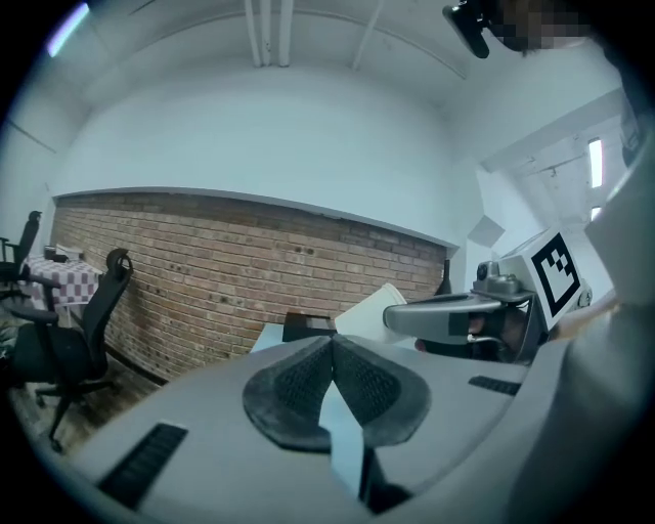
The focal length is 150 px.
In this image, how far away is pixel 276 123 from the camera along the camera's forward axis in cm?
74.4

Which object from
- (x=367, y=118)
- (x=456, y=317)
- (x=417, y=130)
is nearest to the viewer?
(x=456, y=317)

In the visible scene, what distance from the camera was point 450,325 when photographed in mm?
103

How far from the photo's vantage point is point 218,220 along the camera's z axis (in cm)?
78.6

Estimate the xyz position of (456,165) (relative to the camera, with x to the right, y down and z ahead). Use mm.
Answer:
(1080, -804, 966)

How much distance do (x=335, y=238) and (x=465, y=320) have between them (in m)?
0.839

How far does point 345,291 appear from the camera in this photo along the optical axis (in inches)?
35.68

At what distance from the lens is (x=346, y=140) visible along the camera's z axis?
824 millimetres

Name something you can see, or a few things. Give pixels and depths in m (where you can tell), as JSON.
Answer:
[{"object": "office chair", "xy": [88, 326]}, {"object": "brick wall", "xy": [205, 266], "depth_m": 0.758}, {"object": "black box", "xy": [306, 324], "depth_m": 0.689}]

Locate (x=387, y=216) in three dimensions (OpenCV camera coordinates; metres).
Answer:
(0.332, -0.250, 0.839)

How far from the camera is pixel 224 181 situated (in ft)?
2.226

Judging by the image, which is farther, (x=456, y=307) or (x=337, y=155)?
(x=337, y=155)

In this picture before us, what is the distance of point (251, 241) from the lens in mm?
821

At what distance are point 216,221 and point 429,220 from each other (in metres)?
1.332

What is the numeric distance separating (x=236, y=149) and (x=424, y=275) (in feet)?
4.809

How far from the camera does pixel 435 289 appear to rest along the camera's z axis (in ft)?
3.419

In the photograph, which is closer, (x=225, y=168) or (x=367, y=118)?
(x=225, y=168)

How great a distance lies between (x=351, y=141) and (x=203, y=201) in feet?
3.273
